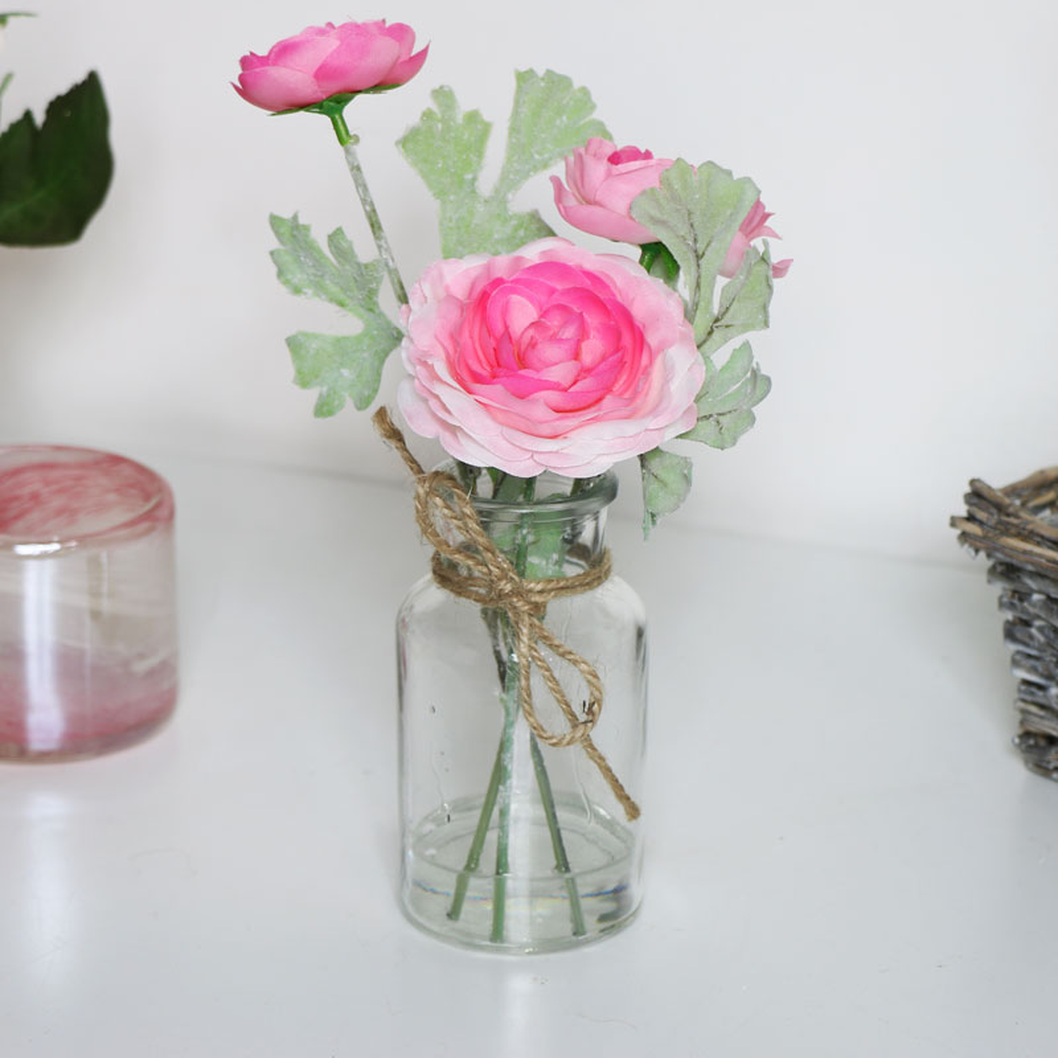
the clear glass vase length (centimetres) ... 13
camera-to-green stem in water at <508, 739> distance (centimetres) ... 69
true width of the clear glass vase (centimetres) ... 7
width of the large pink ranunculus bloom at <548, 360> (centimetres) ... 8
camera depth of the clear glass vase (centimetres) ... 70
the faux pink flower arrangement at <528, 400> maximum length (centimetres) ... 22
